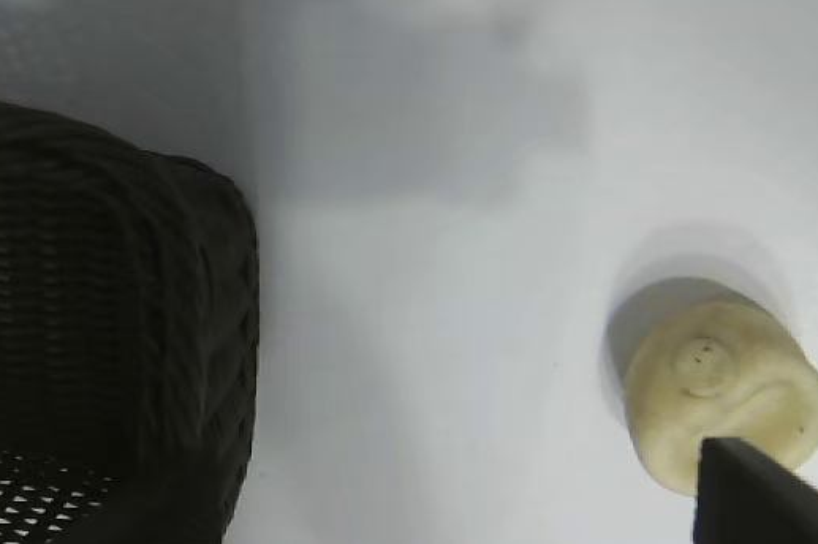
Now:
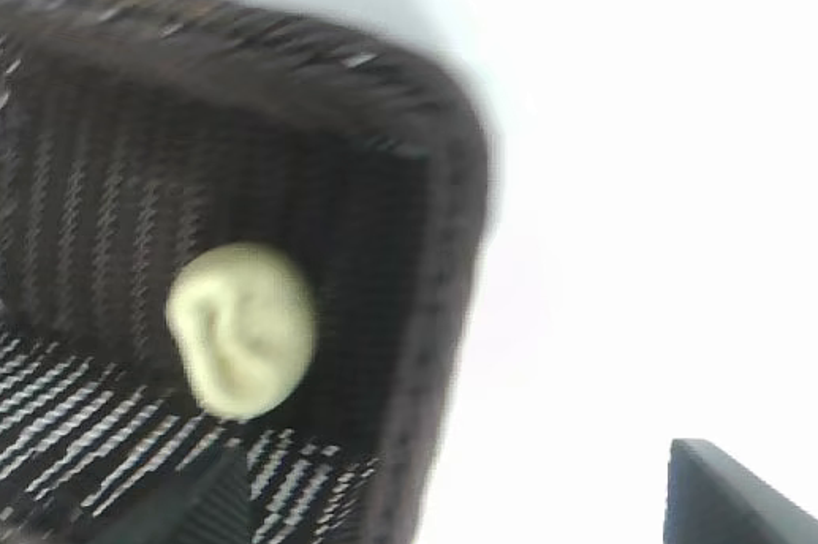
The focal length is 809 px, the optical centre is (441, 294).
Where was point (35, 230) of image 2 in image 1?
out of view
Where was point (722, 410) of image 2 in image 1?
[454, 396]
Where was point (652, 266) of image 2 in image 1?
[368, 268]
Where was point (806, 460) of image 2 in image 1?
[535, 431]
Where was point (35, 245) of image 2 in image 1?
out of view
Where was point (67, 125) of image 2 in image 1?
out of view
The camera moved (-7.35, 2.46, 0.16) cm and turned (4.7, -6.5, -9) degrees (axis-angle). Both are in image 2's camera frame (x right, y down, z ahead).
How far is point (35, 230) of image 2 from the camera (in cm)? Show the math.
Same point in image 1: out of view, so can't triangulate
Depth by eye ~ 37.2 cm
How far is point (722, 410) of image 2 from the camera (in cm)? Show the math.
Same point in image 1: (454, 396)
Lens distortion: small
Without the rotation = (454, 396) rotated by (-4.7, 6.5, 9) degrees = (525, 473)
Disparity in x = 525 - 722 = -197 px
Pixels from centre = 525 - 441 = 84 px
Depth = (focal length * move right - pixels from centre * move ahead) / disparity = (809 * (-7.35) - 84 * 0.16) / (-197) = (-5946.15 - 13.44) / (-197) = -5959.59 / (-197) = 30.3 cm
